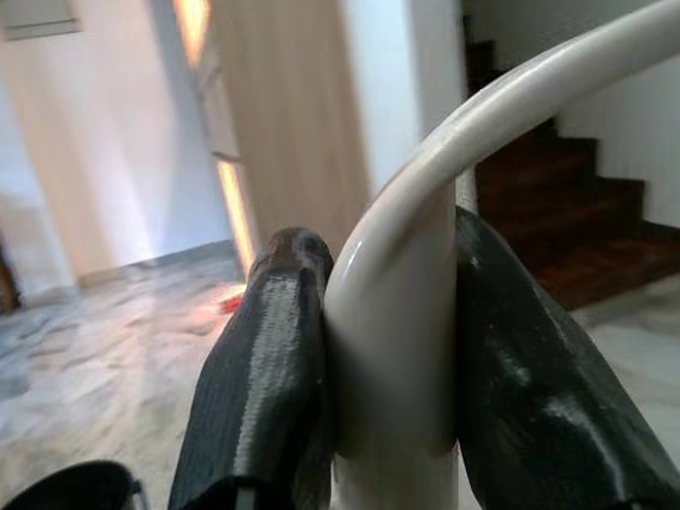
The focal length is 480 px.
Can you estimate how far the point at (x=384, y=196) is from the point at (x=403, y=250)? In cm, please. 0.8 centimetres
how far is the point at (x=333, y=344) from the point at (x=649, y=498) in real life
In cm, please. I'd say 6.0 centimetres.
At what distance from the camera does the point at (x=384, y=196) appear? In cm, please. Estimated at 6.3 centimetres.
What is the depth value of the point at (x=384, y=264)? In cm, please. Looks like 6.2 centimetres.
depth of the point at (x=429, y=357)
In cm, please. Estimated at 6.7 centimetres.
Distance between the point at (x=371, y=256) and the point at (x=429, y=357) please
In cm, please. Around 1.7 centimetres.
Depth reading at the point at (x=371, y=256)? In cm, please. Roughly 6.2 centimetres.
